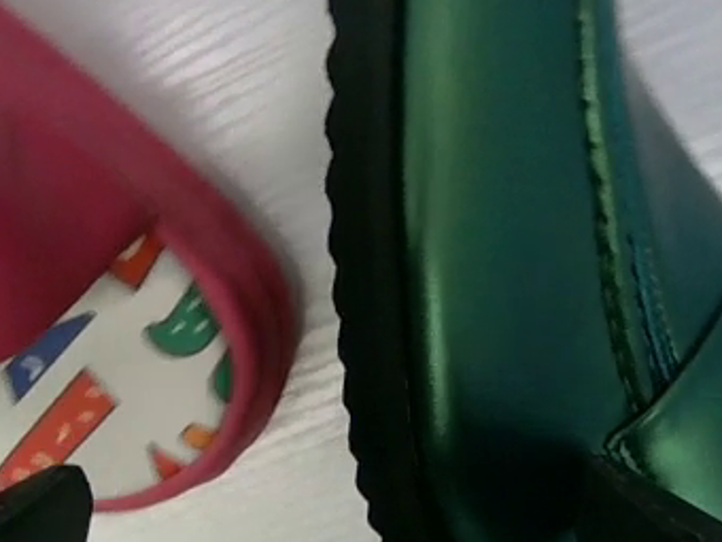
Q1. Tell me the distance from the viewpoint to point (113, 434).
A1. 20.1 centimeters

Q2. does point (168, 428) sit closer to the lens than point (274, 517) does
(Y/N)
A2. Y

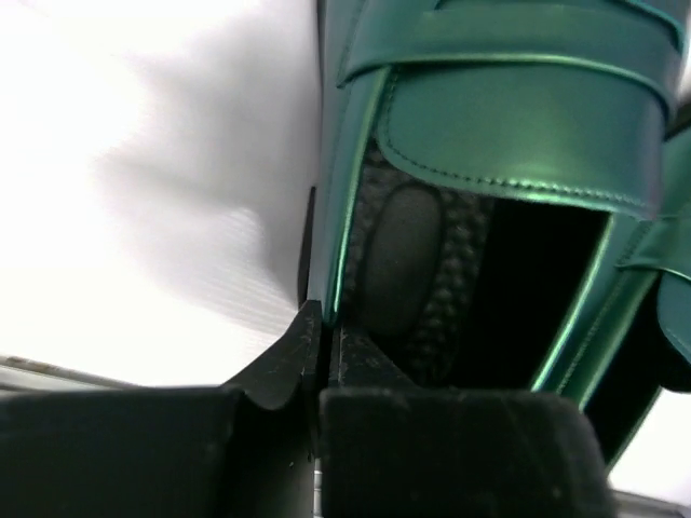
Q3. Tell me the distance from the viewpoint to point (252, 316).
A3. 21.1 centimeters

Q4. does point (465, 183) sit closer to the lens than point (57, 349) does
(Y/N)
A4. Y

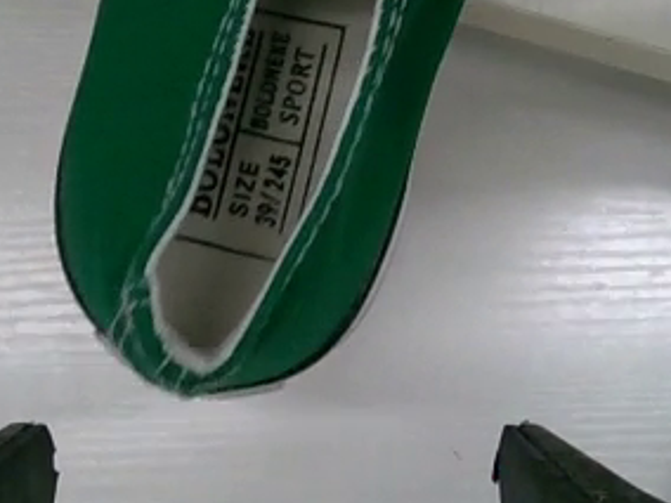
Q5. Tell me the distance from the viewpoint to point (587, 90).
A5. 27.2 centimeters

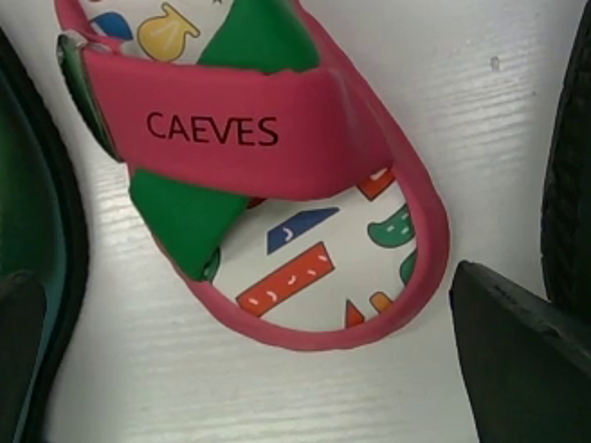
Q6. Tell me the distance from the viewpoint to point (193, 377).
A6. 32.2 centimeters

